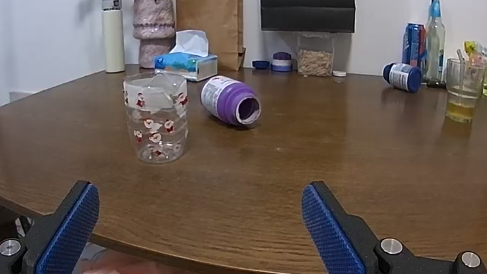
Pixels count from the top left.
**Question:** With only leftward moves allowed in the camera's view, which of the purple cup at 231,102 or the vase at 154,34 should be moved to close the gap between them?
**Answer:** the purple cup

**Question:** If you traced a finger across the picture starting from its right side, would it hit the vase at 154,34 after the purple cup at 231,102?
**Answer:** yes

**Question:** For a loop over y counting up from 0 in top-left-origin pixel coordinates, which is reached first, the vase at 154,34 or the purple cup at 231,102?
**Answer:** the vase

